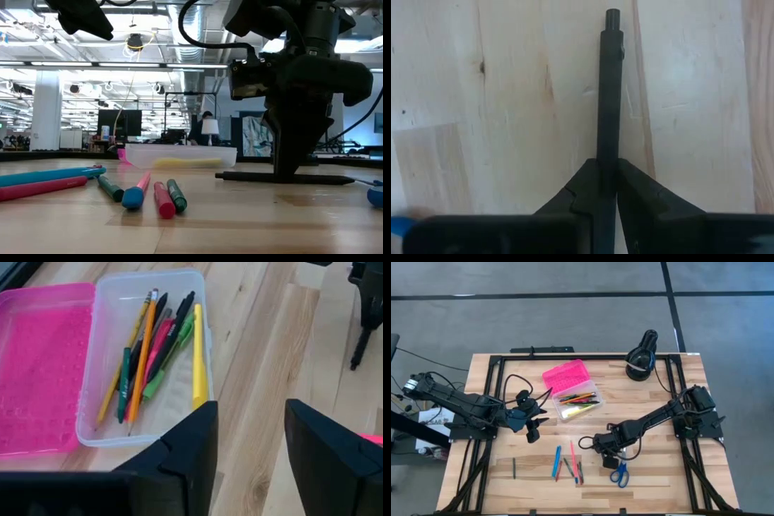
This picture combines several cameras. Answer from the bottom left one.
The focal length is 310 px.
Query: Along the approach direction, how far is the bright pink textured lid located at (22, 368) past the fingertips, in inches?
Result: Roughly 9.5in
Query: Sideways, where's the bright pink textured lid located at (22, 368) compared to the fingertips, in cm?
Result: 25.1cm to the left
